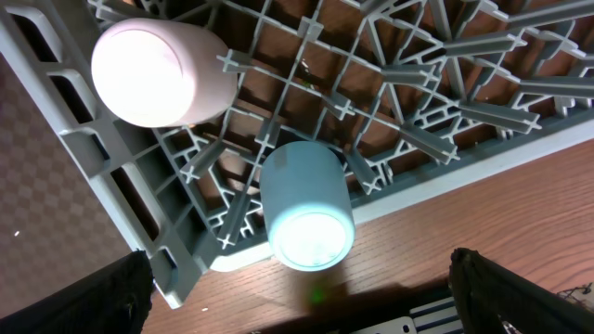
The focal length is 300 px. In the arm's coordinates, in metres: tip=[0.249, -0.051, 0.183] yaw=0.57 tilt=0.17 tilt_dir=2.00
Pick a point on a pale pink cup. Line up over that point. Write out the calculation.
Pale pink cup: pixel (163, 86)
Spot straight below the gripper: (291, 169)
Error right in the image ≈ -0.069 m
Error up in the image ≈ 0.057 m
Image right, in the arm's axes = (cos(yaw), sin(yaw)) = (cos(0.57), sin(0.57)) = (0.842, 0.540)
Image up, in the arm's axes = (-sin(yaw), cos(yaw)) = (-0.540, 0.842)
Move = error right · image right + error up · image up = -0.069 · (0.842, 0.540) + 0.057 · (-0.540, 0.842) = (-0.089, 0.011) m
Goal = tip + move = (0.249, -0.051) + (-0.089, 0.011) = (0.160, -0.040) m
Length of the move = √((-0.089)² + 0.011²) = 0.090 m
Lined up to begin with (within 0.02 m)? 0.090 ≥ 0.02, so no
